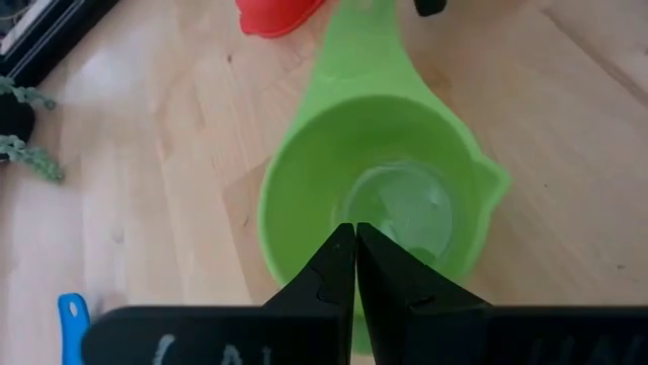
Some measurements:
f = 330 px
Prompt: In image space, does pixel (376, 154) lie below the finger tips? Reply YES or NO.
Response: NO.

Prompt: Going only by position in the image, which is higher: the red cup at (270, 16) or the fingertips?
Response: The red cup at (270, 16).

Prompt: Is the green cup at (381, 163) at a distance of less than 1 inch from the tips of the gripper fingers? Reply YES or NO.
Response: NO.

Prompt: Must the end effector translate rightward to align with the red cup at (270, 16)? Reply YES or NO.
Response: NO.

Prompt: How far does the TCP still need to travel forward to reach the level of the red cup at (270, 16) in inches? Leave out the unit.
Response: 5.0

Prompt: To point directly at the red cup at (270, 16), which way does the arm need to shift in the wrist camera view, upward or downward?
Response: up

